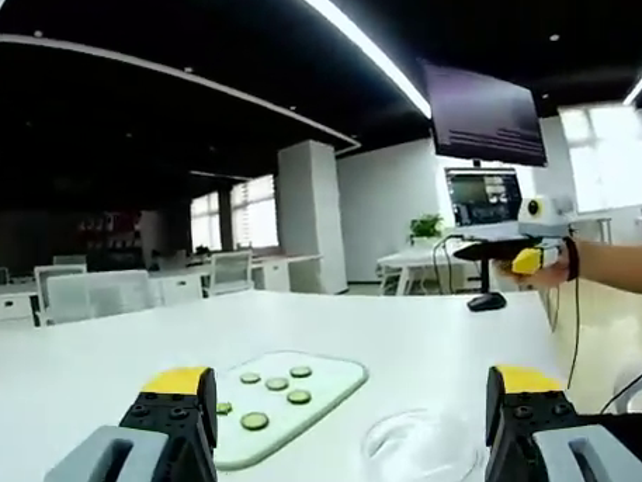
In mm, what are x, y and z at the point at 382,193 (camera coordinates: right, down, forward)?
(1103, -854, 5194)

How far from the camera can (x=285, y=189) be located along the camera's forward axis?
16.315 feet

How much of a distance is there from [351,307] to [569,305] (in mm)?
2781

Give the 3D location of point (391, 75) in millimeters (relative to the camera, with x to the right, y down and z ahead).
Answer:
(686, -1683, 2620)

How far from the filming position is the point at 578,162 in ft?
10.38

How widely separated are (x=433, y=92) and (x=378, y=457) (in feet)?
3.13

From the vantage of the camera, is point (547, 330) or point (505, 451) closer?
point (505, 451)

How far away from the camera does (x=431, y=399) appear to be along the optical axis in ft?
0.98

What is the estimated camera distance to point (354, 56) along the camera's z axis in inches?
109.48

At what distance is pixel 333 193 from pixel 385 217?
1010mm

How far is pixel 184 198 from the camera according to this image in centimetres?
454.0

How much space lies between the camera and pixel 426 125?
4.58 meters

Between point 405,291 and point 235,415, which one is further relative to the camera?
point 405,291

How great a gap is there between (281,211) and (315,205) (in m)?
0.69

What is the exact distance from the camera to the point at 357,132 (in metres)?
4.80

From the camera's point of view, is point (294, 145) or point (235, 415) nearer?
point (235, 415)

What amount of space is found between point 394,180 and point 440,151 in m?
4.45

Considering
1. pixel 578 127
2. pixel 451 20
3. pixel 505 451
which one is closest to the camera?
pixel 505 451

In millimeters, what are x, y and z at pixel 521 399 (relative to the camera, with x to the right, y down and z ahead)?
(62, 52, 68)

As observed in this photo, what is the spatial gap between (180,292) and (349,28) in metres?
2.57

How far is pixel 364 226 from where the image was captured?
535.8 cm

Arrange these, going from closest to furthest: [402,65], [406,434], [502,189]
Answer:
[406,434] → [502,189] → [402,65]

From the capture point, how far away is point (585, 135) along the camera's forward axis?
3029mm
